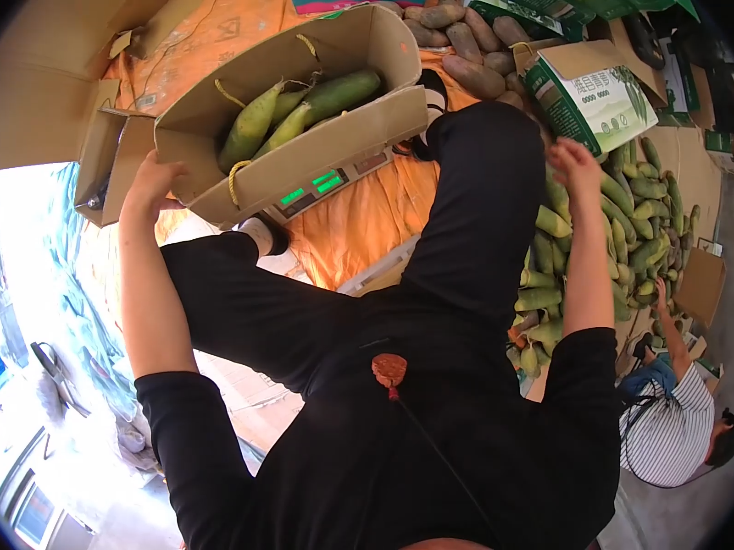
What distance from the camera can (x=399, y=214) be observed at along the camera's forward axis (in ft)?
2.247

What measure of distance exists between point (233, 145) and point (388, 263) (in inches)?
17.36

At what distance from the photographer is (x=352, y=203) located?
67.8 centimetres

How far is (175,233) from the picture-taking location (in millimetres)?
666

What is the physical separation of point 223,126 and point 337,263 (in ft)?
1.409

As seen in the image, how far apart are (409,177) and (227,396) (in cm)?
92.0

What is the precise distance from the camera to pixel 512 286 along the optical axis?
0.364 m

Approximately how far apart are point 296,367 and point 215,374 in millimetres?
626

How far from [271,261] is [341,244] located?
0.192 meters

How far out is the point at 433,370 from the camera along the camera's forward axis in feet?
0.970

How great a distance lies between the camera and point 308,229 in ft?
2.267

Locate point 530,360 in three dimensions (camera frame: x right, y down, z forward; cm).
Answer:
(49.5, 25.7, 72.1)

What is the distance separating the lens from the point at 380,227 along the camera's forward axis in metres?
0.698

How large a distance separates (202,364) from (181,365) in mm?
698

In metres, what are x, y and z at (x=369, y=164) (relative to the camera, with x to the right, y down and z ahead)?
(0.006, -0.259, 0.626)

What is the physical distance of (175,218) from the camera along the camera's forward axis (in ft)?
2.201

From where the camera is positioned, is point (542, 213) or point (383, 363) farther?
point (542, 213)

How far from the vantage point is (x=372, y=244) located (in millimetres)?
719

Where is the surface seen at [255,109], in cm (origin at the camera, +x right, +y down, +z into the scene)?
(-17.7, -26.4, 36.7)
